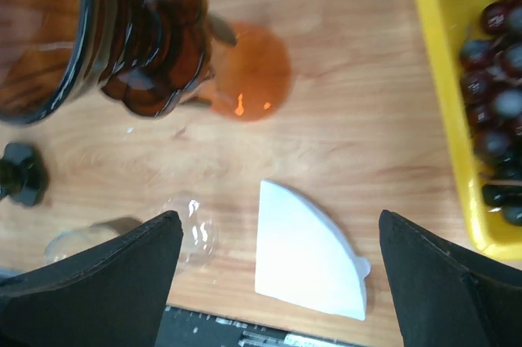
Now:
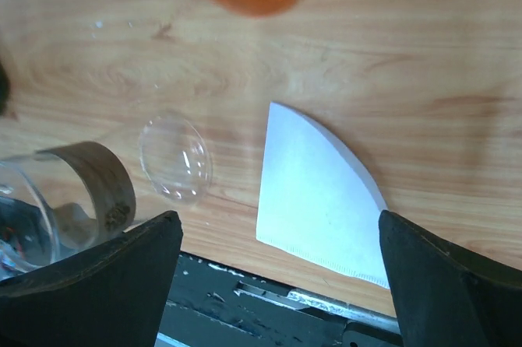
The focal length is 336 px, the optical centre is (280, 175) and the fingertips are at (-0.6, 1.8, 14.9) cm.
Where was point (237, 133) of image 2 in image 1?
[237, 205]
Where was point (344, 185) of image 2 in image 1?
[321, 238]
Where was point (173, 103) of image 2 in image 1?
[186, 185]
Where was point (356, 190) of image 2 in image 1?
[329, 241]
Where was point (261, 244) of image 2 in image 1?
[259, 296]
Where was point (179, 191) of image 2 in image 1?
[190, 255]
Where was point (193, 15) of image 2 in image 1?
[202, 121]
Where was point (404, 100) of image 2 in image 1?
[355, 172]
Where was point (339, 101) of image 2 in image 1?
[310, 176]
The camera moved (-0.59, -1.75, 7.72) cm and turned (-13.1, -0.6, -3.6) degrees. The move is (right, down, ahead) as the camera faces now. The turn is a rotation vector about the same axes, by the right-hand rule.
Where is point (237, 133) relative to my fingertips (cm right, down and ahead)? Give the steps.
In image 1: (237, 205)
Lens distortion: small
Corrected for the turn = (237, 205) rotated by (13.1, 0.6, 3.6) degrees = (241, 125)
Parallax in y = 125 - 133 = -8 px, too small to triangulate
Estimated depth ≈ 26.5 cm
Right of the camera = (x - centre x) × depth / focal length = (237 - 280) × 26.5 / 336 = -3.4 cm
Down from the camera = (y - centre y) × depth / focal length = (133 - 175) × 26.5 / 336 = -3.3 cm
From the fingertips = (right, down, depth) - fingertips = (-3.4, -3.3, 26.5) - (-0.6, 1.8, 14.9) = (-2.8, -5.1, 11.6) cm
Between the fingers? no
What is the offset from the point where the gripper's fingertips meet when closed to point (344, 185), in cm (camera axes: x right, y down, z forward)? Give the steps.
In image 1: (321, 238)
Lens distortion: small
Corrected for the turn = (321, 238) rotated by (13.1, 0.6, 3.6) degrees = (322, 163)
Parallax in x = 322 - 344 = -22 px
Pixels from centre = 322 - 280 = 42 px
Depth = (focal length × move right - pixels from centre × move ahead) / parallax = (336 × (-0.59) - 42 × 7.72) / (-22) = (-198.24 - 324.24) / (-22) = -522.48 / (-22) = 23.7 cm
Right of the camera = (x - centre x) × depth / focal length = (344 - 280) × 23.7 / 336 = 4.5 cm
Down from the camera = (y - centre y) × depth / focal length = (185 - 175) × 23.7 / 336 = 0.7 cm
From the fingertips = (right, down, depth) - fingertips = (4.5, 0.7, 23.7) - (-0.6, 1.8, 14.9) = (5.1, -1.1, 8.8) cm
Between the fingers? no
